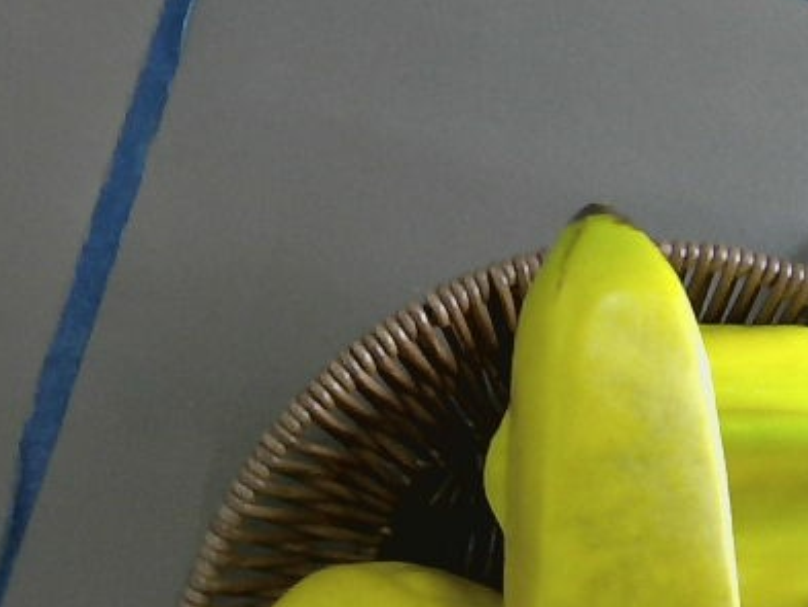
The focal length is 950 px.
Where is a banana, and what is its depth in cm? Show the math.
Location: (619, 568)
Edge pixels: (506, 481), (724, 481)
Apparent span = 724 - 506 = 218 px
True span: about 3.8 cm
Depth = focal length * true span / apparent span = 950 * 3.8 / 218 = 16.6 cm
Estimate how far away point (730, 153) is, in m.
0.278
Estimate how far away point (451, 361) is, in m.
0.236
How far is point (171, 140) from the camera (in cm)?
27.3
